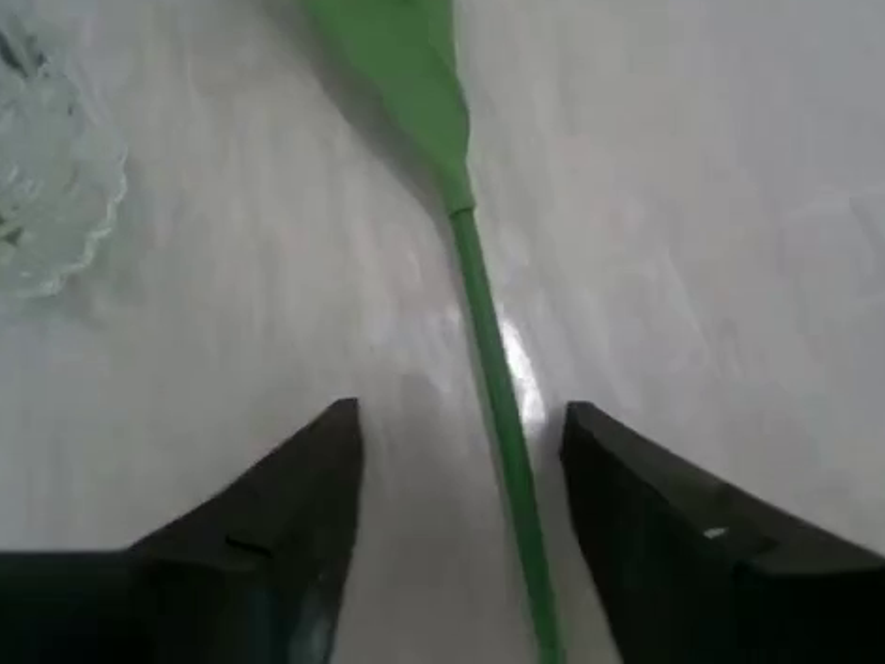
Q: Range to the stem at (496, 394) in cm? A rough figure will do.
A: That's 9cm.
